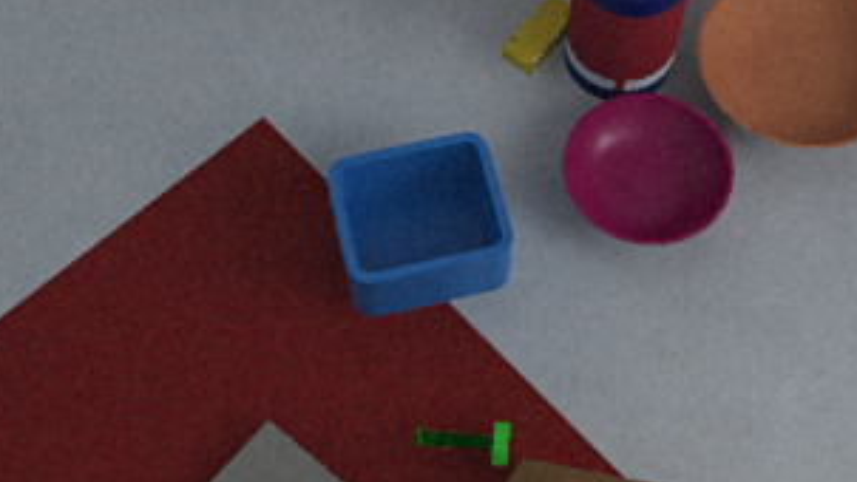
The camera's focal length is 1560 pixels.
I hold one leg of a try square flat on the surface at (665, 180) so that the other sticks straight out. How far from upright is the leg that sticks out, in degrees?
0
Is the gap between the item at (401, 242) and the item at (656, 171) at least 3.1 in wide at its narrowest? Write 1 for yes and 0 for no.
0
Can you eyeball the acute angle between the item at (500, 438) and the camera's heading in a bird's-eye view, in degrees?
83
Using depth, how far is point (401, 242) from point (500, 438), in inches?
5.6
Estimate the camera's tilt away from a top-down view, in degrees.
25
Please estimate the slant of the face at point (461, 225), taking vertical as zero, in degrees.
90
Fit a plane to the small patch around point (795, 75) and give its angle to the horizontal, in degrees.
0
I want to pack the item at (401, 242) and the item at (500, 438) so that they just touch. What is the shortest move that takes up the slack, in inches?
3.0
